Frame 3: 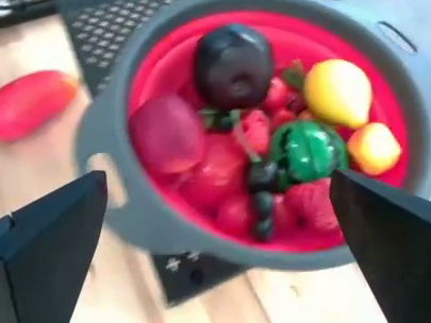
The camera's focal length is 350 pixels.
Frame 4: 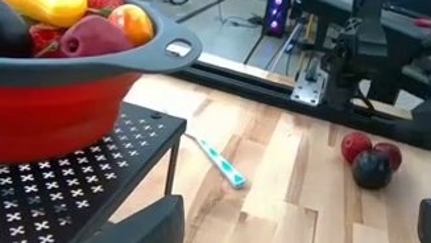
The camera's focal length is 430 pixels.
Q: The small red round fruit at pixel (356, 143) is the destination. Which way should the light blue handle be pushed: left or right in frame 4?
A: right
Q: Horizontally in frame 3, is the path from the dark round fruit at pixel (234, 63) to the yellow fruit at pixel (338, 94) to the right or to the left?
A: right
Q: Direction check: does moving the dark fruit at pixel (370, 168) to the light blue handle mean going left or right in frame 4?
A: left
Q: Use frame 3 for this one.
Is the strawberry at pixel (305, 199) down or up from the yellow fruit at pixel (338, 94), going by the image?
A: down
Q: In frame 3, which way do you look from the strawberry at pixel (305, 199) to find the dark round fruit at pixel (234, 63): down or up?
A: up
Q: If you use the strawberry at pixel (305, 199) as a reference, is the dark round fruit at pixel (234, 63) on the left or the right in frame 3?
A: left
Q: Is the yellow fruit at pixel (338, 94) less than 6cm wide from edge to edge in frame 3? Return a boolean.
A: true
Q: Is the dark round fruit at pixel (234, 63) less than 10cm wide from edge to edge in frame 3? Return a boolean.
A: true
